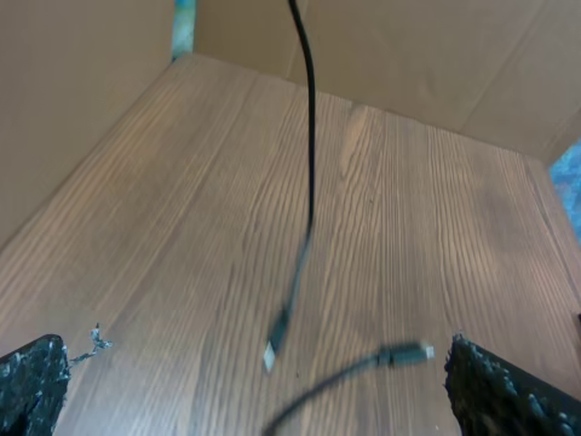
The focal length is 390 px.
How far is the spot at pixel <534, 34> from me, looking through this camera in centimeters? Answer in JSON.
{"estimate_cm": 71.3}
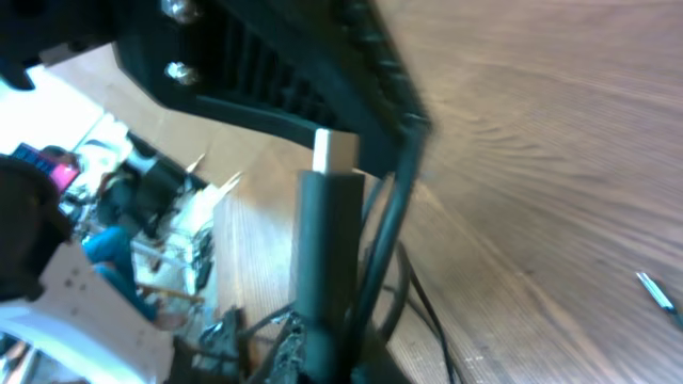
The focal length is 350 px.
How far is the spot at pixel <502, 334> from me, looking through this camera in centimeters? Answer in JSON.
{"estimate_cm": 31.7}
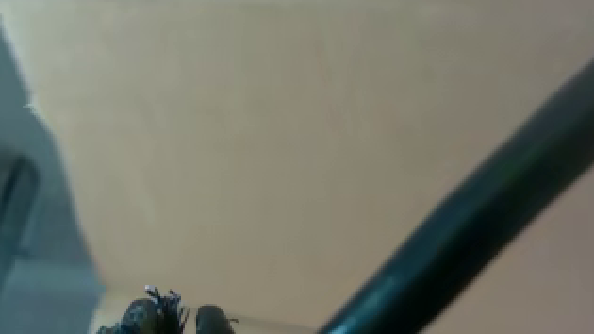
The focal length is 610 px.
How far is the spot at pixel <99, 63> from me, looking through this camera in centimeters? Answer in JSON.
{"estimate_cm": 48.8}
